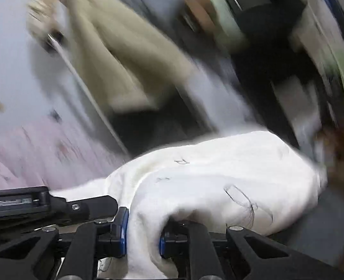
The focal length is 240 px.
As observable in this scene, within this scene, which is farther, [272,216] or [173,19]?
[173,19]

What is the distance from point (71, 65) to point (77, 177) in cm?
51.7

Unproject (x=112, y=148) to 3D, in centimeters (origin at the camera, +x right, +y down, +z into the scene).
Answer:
(-26.6, 3.6, 103.6)

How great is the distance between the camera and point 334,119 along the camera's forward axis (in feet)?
4.277

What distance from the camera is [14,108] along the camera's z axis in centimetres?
117.3

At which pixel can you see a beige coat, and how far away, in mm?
(118,58), 807 mm

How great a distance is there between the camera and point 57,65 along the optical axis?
1202mm

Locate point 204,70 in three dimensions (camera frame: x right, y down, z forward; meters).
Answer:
(0.149, -0.304, 1.015)

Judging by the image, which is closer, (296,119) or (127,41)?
(127,41)

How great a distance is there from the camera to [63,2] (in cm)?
85.3

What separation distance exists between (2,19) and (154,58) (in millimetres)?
1092

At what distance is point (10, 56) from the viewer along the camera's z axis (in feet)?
3.697

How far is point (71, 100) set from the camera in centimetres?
123.0

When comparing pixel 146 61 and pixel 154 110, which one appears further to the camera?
pixel 154 110

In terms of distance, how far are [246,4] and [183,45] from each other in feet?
1.086

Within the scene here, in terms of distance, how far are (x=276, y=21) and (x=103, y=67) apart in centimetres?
70.6

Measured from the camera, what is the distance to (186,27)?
91.8 cm

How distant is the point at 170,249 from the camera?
0.305ft
